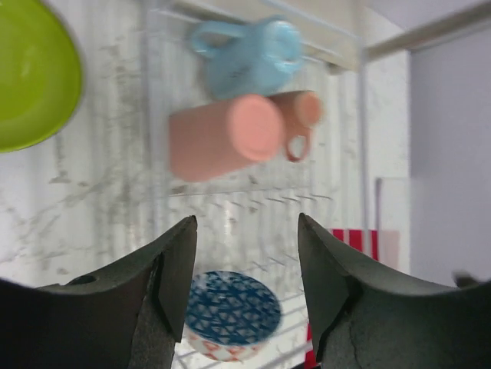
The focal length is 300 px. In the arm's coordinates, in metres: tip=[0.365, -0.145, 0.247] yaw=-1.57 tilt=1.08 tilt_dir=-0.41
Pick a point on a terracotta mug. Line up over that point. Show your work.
Terracotta mug: at (224, 136)
Going straight down, the gripper lands at: (121, 213)
Offset right in the image ≈ 0.045 m
Offset up in the image ≈ 0.067 m
Image right, in the arm's axes = (cos(yaw), sin(yaw)) = (cos(-1.57), sin(-1.57)) = (0.001, -1.000)
Image up, in the arm's axes = (-sin(yaw), cos(yaw)) = (1.000, 0.001)
Move = offset right · image right + offset up · image up = 0.045 · (0.001, -1.000) + 0.067 · (1.000, 0.001) = (0.067, -0.045) m
Target = tip + move = (0.365, -0.145) + (0.067, -0.045) = (0.432, -0.190) m
Distance to move = √(0.067² + (-0.045)²) = 0.081 m
Lined up before moving (within 0.02 m)? 0.081 ≥ 0.02, so no
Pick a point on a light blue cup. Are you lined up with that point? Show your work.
Light blue cup: at (261, 57)
Going straight down, the gripper lands at: (121, 213)
Offset right in the image ≈ 0.100 m
Offset up in the image ≈ 0.159 m
Image right, in the arm's axes = (cos(yaw), sin(yaw)) = (cos(-1.57), sin(-1.57)) = (0.001, -1.000)
Image up, in the arm's axes = (-sin(yaw), cos(yaw)) = (1.000, 0.001)
Move = offset right · image right + offset up · image up = 0.100 · (0.001, -1.000) + 0.159 · (1.000, 0.001) = (0.159, -0.100) m
Target = tip + move = (0.365, -0.145) + (0.159, -0.100) = (0.524, -0.245) m
Distance to move = √(0.159² + (-0.100)²) = 0.188 m
Lined up (within 0.02 m)? 0.188 ≥ 0.02, so no
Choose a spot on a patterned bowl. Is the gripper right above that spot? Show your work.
Patterned bowl: at (234, 311)
Going straight down, the gripper lands at: (121, 213)
Offset right in the image ≈ 0.113 m
Offset up in the image ≈ -0.115 m
Image right, in the arm's axes = (cos(yaw), sin(yaw)) = (cos(-1.57), sin(-1.57)) = (0.001, -1.000)
Image up, in the arm's axes = (-sin(yaw), cos(yaw)) = (1.000, 0.001)
Move = offset right · image right + offset up · image up = 0.113 · (0.001, -1.000) + (-0.115) · (1.000, 0.001) = (-0.115, -0.113) m
Target = tip + move = (0.365, -0.145) + (-0.115, -0.113) = (0.250, -0.258) m
Distance to move = √((-0.115)² + (-0.113)²) = 0.161 m
Lined up (within 0.02 m)? 0.161 ≥ 0.02, so no
